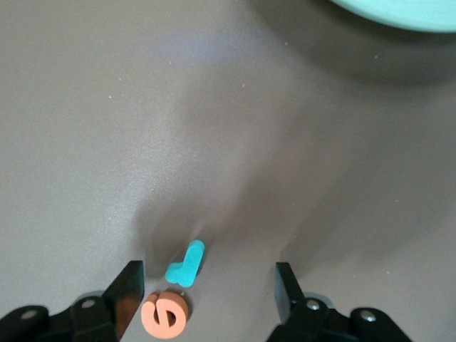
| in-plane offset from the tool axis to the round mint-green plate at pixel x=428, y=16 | Right 9cm; up 13cm |
